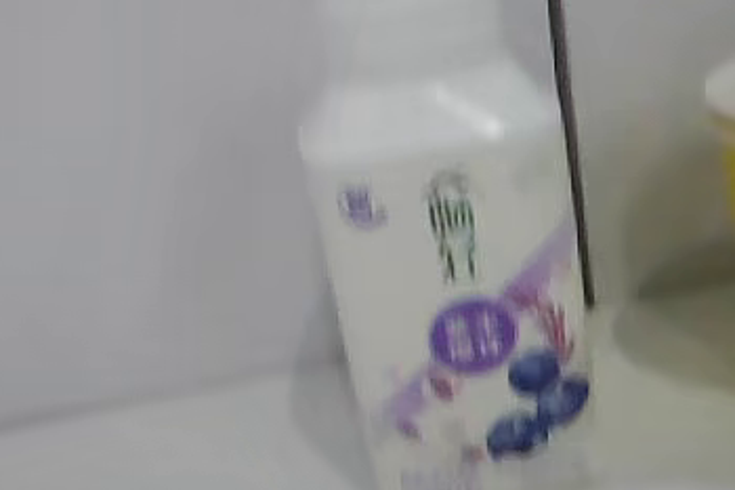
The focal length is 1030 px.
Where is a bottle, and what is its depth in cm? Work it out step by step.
Position in the image: (431, 141)
Endpoints: (328, 263), (572, 210)
Apparent span = √((572 − 328)² + (263 − 210)²) = 250 px
Real span ≈ 5.4 cm
Distance = focal length × real span / apparent span = 1030 × 5.4 / 250 = 22.2 cm
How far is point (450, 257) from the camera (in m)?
0.218
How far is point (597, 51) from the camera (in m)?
0.310
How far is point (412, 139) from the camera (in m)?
0.209
